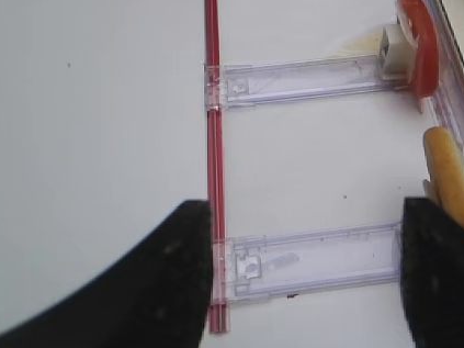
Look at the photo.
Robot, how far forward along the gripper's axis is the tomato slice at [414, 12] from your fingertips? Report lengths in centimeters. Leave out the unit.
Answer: 26.7
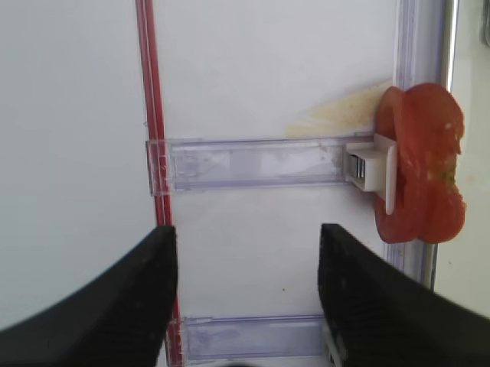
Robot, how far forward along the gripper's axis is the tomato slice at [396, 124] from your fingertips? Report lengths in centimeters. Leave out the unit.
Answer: 9.7
